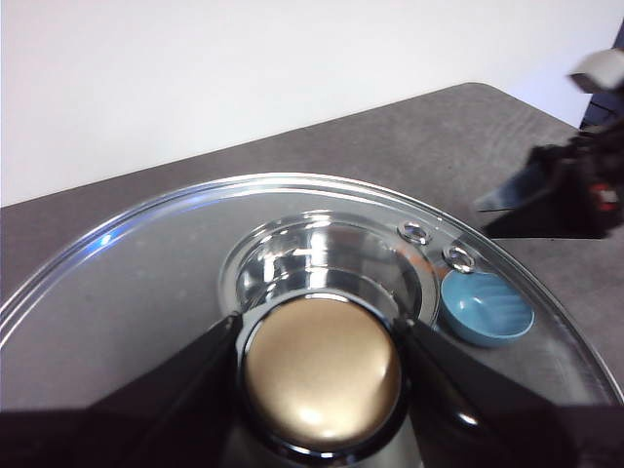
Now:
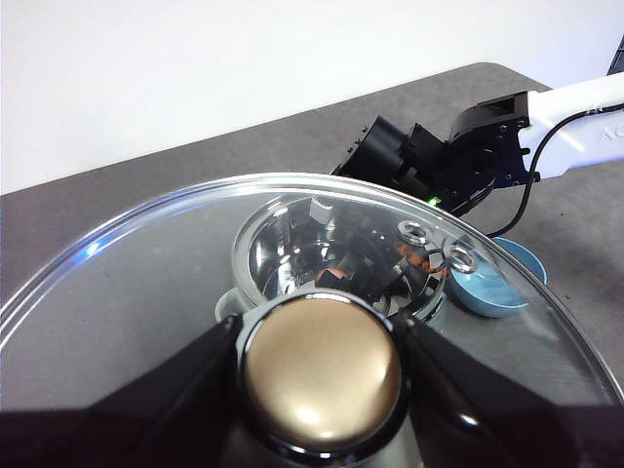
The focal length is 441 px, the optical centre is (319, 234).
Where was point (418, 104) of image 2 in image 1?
[408, 124]
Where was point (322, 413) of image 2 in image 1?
moved
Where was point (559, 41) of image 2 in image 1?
[546, 62]
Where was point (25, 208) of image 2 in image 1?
[6, 226]
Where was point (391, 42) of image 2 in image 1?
[382, 62]
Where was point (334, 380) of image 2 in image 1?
moved
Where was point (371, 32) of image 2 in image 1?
[363, 52]
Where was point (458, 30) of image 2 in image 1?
[449, 51]
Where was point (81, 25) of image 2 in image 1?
[68, 42]
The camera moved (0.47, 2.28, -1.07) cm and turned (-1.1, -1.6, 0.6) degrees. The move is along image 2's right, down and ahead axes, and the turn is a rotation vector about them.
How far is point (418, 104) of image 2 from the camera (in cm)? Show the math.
Same point in image 1: (408, 124)
Lens distortion: small
With the camera's turn undone = (408, 124) rotated by (1.1, 1.6, -0.6) degrees = (420, 113)
Shift in y = 113 - 104 = 9 px, too small to triangulate
Depth by eye ~ 101.7 cm
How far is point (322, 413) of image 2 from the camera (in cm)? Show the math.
Same point in image 1: it moved, so can't triangulate
Depth by eye ~ 9.6 cm
